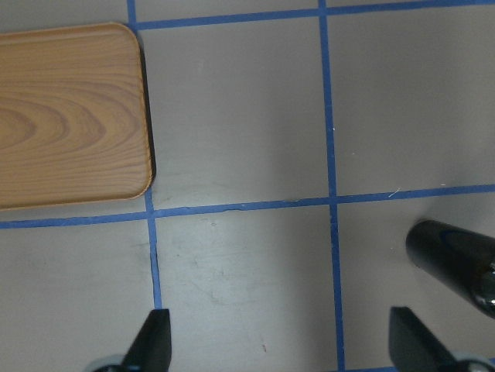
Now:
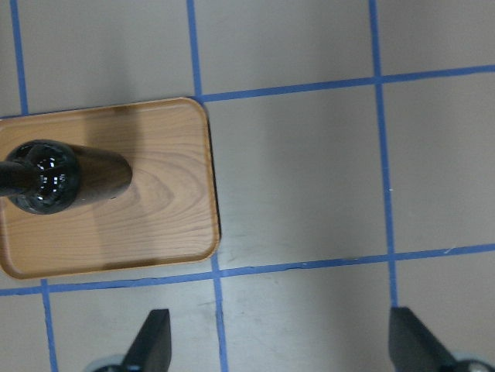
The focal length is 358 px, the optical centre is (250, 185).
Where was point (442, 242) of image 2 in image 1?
[385, 185]
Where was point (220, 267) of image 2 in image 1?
[155, 207]
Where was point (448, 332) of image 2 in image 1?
[390, 279]
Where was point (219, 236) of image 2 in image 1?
[152, 174]
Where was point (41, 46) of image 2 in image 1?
out of view
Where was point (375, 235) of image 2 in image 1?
[316, 176]
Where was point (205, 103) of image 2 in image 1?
[139, 31]
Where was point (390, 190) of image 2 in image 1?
[333, 129]
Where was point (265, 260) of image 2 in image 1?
[202, 200]
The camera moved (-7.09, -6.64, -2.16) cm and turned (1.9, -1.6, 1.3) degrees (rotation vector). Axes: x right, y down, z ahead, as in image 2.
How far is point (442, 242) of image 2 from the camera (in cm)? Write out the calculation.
Match in image 1: (385, 185)
Lens distortion: small
With the camera's turn undone = (385, 185) rotated by (-1.9, 1.6, -1.3) degrees = (397, 194)
Shift in y = 194 - 242 = -48 px
Pixels from centre = 194 - 185 = 9 px
Depth = (focal length × move down - pixels from centre × move ahead) / shift = (358 × (-6.64) - 9 × (-2.16)) / (-48) = (-2377.12 - (-19.44)) / (-48) = -2357.68 / (-48) = 49.1 cm
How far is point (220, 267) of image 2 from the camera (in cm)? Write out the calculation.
Match in image 1: (155, 207)
Lens distortion: small
With the camera's turn undone = (155, 207) rotated by (-1.9, 1.6, -1.3) degrees = (166, 221)
Shift in x = 166 - 220 = -54 px
Pixels from centre = 166 - 250 = -84 px
Depth = (focal length × move right - pixels from centre × move ahead) / shift = (358 × (-7.09) - (-84) × (-2.16)) / (-54) = (-2538.22 - 181.44) / (-54) = -2719.66 / (-54) = 50.4 cm
